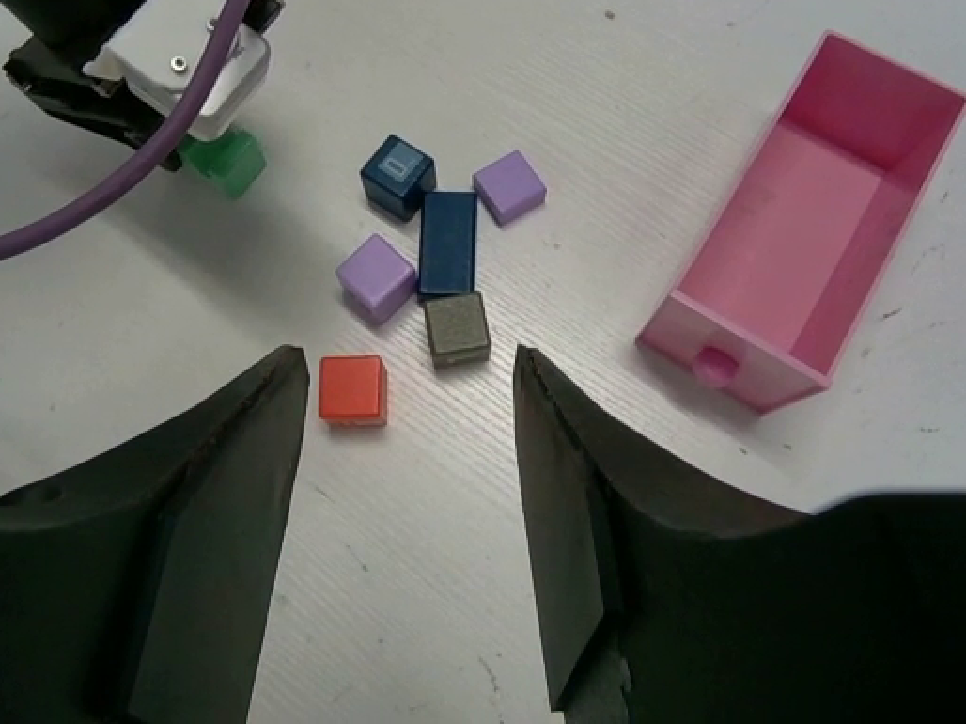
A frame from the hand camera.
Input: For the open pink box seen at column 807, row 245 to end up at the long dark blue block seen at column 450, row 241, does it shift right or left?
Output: Left
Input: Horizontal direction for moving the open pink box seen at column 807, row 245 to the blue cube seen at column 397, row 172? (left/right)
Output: Left
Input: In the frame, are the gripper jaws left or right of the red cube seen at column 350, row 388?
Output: Right
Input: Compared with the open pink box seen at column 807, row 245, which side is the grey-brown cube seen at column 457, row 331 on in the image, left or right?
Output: Left
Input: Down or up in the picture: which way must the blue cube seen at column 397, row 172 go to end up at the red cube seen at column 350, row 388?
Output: Down
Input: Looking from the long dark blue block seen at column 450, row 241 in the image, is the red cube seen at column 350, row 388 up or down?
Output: Down
